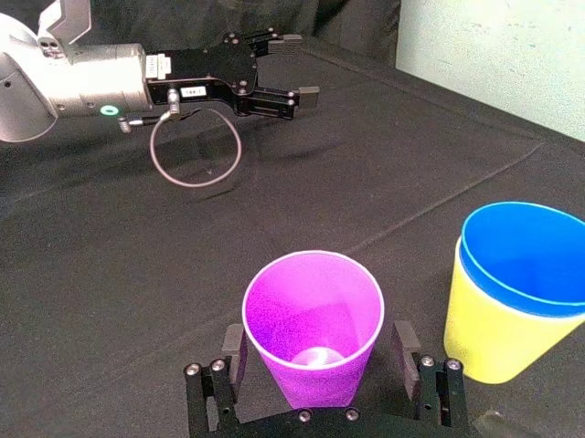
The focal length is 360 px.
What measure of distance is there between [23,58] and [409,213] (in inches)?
13.35

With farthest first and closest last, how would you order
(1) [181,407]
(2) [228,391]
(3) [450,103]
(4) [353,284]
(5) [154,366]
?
(3) [450,103]
(5) [154,366]
(1) [181,407]
(4) [353,284]
(2) [228,391]

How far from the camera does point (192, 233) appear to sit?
0.326m

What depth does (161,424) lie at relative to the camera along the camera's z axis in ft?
0.675

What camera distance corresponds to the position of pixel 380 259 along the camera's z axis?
286 mm

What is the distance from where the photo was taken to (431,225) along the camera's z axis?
1.015ft

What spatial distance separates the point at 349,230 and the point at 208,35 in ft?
1.948

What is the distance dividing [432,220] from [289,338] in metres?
0.176

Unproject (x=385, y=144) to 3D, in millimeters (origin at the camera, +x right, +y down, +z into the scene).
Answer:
(102, -92, 413)

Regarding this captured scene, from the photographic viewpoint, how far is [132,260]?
305 mm

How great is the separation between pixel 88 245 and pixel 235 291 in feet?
0.500

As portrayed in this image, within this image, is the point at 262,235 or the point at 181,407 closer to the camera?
the point at 181,407

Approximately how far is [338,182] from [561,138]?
258mm

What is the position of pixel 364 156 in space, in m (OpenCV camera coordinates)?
(0.075, -0.076, 0.398)

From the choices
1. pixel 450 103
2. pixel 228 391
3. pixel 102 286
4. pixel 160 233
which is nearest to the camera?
pixel 228 391

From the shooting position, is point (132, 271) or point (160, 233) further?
point (160, 233)

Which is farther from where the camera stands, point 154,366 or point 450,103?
point 450,103

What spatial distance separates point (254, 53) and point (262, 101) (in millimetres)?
78

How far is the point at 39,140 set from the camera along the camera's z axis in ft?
1.578

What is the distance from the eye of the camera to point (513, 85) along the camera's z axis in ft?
2.307

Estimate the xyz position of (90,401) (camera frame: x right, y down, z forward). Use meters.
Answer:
(-0.126, 0.108, 0.219)

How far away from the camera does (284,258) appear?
18.3cm

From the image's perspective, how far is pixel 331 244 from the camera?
302mm
